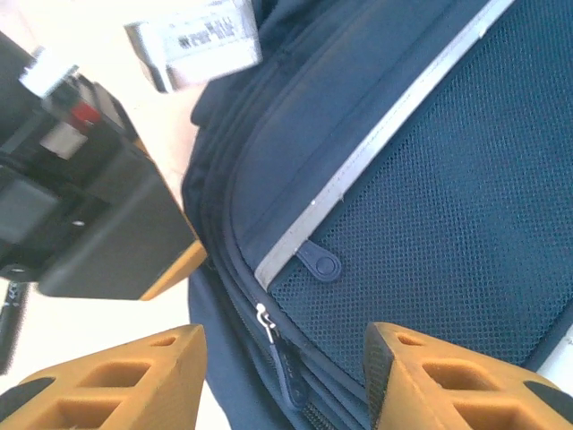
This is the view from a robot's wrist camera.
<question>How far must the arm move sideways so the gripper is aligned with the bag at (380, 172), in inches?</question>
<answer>For the bag at (380, 172): 1.9 inches to the right.</answer>
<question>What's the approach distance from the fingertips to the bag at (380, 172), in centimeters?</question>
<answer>Something like 10.3 centimeters.</answer>
